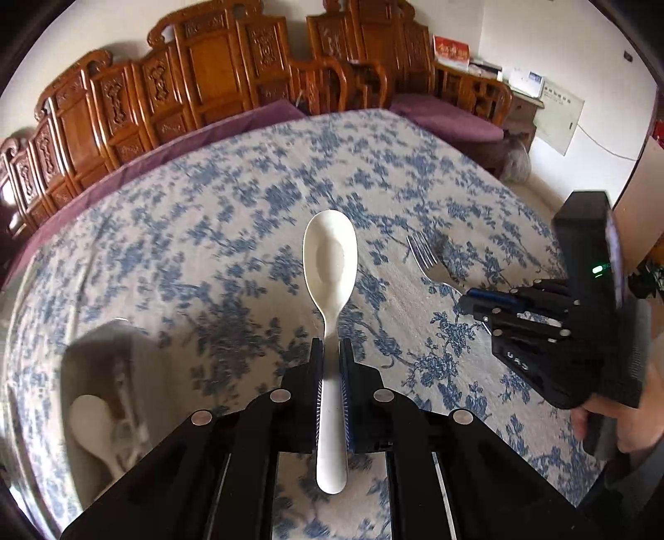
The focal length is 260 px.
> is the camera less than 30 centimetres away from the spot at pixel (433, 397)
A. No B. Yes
B. Yes
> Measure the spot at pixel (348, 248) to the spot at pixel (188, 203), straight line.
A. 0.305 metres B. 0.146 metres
A. 0.305 metres
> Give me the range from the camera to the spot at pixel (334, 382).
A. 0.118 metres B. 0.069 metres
A. 0.118 metres
